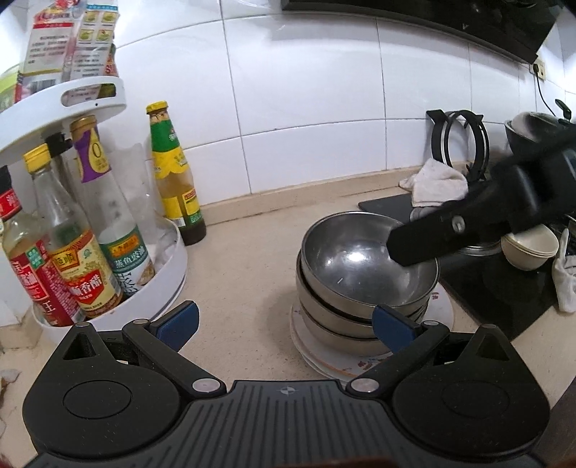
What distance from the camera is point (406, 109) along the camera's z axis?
50.4 centimetres

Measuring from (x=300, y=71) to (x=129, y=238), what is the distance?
0.40 meters

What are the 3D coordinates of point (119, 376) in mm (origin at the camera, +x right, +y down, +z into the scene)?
(-44, 35, 57)

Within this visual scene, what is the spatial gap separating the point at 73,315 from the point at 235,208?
1.137ft

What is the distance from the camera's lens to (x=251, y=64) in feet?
1.31

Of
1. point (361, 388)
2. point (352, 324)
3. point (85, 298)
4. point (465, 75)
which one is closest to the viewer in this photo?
point (361, 388)

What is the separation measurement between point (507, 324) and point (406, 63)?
0.53 m

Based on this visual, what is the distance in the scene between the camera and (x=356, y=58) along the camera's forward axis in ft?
1.41

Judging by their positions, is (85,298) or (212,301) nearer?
(85,298)

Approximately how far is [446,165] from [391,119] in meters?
0.15

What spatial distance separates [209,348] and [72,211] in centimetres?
20.7

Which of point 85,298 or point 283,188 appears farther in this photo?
point 283,188

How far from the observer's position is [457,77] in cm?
48.2

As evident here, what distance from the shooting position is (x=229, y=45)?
0.37 meters

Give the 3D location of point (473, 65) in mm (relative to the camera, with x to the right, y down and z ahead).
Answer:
(492, -465, 469)

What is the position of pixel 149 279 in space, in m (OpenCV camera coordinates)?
(-0.171, 0.046, 0.313)

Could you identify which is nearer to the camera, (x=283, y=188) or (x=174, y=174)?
(x=174, y=174)

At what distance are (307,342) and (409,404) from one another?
0.601 ft

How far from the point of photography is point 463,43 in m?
0.43

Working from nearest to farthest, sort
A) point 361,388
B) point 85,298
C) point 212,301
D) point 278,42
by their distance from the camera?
point 361,388 < point 85,298 < point 212,301 < point 278,42

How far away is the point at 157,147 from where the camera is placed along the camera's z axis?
37.1 cm

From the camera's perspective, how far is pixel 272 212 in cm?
52.8

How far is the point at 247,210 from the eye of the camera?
0.52 m
